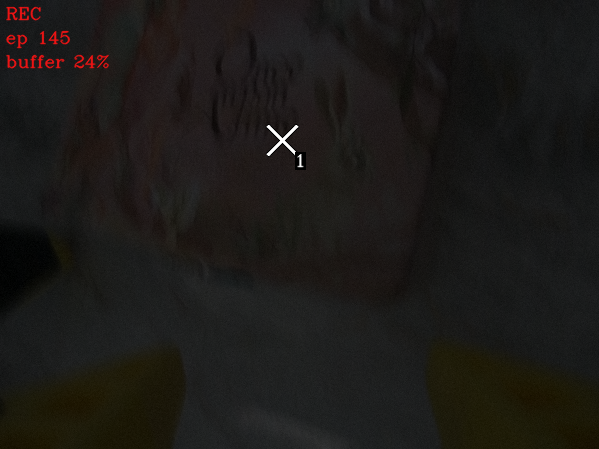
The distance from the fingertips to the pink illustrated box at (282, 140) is 4 in.
